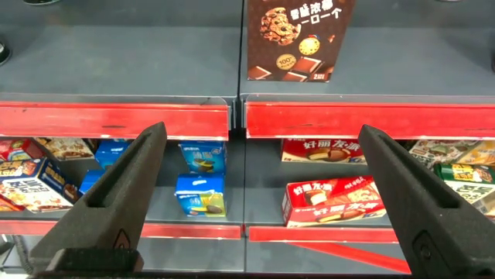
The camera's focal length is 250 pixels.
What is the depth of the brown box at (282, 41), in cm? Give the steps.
True size: about 9.0 cm
Edges: (247, 41), (342, 41)
Apparent size = 342 - 247 = 95 px
Distance = focal length * true size / apparent size = 250 * 9.0 / 95 = 23.7 cm
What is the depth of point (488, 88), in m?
0.275
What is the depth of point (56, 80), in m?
0.288
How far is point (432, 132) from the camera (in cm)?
27.6
